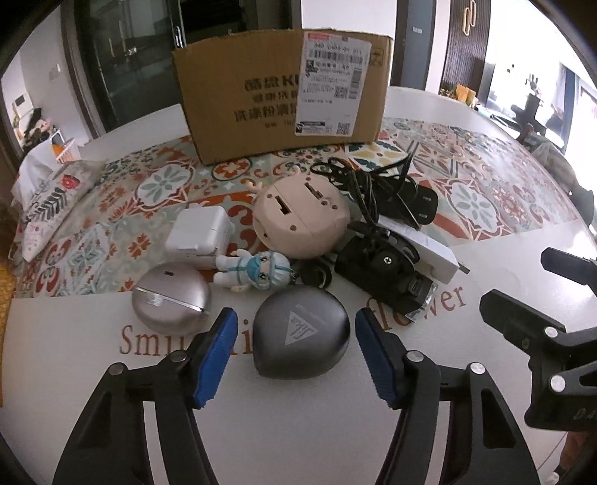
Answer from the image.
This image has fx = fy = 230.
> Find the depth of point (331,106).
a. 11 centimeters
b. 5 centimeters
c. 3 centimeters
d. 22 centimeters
d. 22 centimeters
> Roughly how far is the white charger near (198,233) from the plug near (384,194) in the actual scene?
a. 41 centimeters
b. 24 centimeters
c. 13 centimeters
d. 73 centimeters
c. 13 centimeters
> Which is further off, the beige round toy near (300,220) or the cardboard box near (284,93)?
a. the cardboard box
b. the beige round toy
a. the cardboard box
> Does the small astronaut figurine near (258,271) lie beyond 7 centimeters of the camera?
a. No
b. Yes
b. Yes
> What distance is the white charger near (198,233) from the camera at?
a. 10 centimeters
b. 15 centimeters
b. 15 centimeters
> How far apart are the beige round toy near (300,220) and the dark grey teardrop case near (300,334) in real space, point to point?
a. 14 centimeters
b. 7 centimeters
b. 7 centimeters
